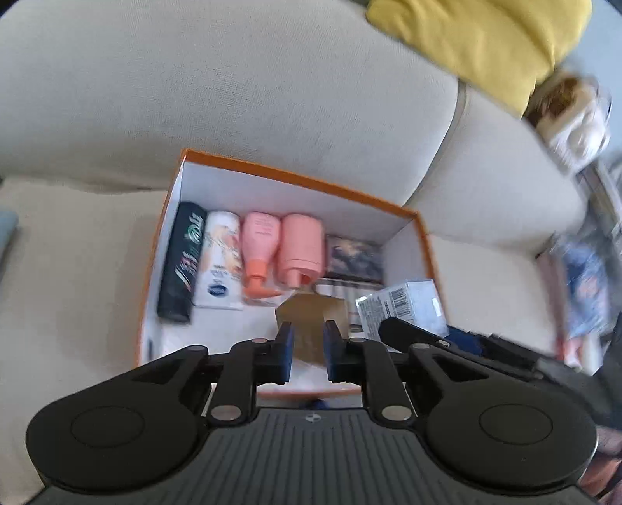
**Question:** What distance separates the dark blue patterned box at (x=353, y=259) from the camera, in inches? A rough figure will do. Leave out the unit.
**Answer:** 15

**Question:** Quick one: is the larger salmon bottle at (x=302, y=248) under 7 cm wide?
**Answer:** yep

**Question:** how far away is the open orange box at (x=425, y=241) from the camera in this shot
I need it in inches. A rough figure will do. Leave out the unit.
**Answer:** 13

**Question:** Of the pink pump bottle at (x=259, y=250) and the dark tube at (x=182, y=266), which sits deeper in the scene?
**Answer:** pink pump bottle

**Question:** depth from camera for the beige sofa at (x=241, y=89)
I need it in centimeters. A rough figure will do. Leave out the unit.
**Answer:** 28

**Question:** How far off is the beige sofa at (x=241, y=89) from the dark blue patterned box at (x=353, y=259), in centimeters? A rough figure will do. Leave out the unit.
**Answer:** 25

